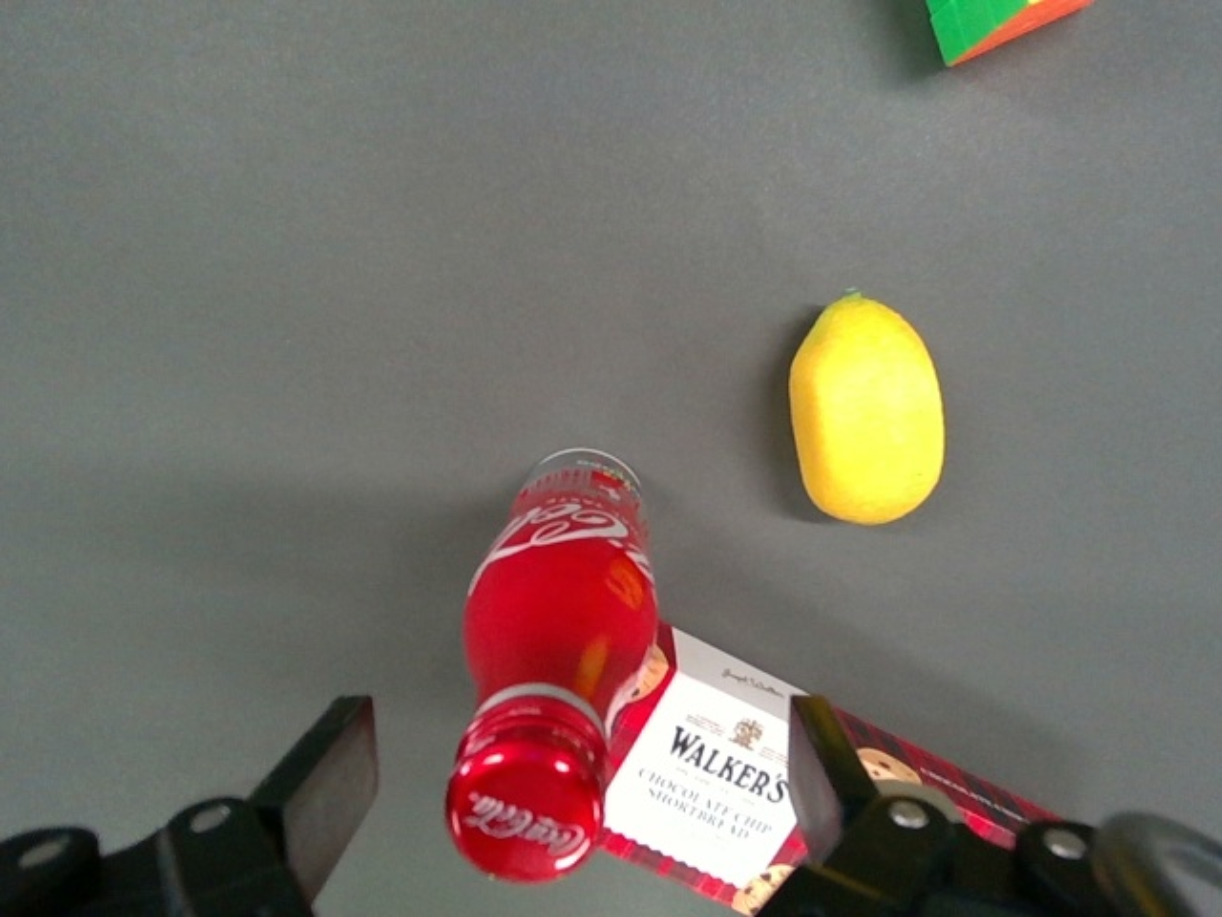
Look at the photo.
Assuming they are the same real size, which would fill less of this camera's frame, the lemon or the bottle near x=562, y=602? the lemon
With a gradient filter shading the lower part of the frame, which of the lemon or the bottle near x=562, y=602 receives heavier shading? the bottle
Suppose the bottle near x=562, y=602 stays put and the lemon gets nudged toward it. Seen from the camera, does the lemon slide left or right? left
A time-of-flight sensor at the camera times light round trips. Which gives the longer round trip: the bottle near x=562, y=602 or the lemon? the lemon
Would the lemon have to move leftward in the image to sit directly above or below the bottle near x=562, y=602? yes
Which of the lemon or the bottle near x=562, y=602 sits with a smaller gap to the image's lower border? the bottle
